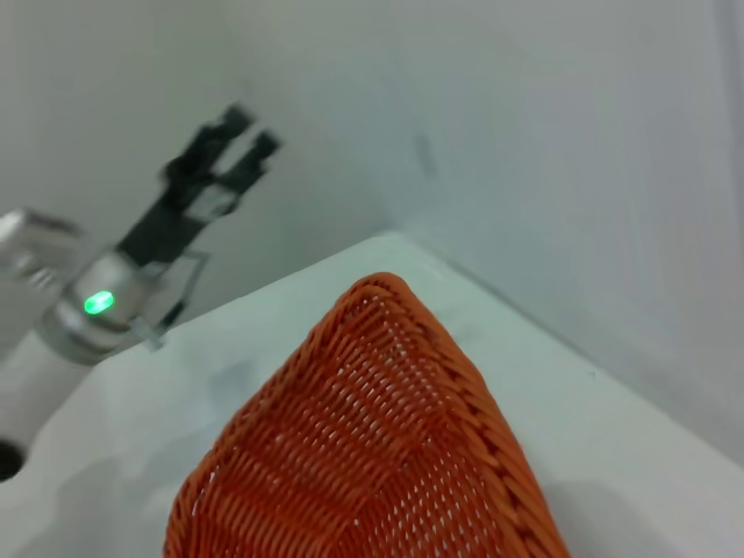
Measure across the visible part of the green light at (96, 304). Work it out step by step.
Actual size: about 2.1 cm
Edges: (86, 311), (112, 293)
Size in pixels = sqrt((112 - 86)^2 + (311 - 293)^2) = 32 px
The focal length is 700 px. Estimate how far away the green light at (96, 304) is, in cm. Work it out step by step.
Distance = focal length * actual size / size in pixels = 700 * 2.1 / 32 = 45.9 cm
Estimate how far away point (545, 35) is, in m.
0.433
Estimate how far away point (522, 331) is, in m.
0.633
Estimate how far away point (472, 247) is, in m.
0.687
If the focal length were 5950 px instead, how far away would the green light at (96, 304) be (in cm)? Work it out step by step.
Distance = focal length * actual size / size in pixels = 5950 * 2.1 / 32 = 390.5 cm
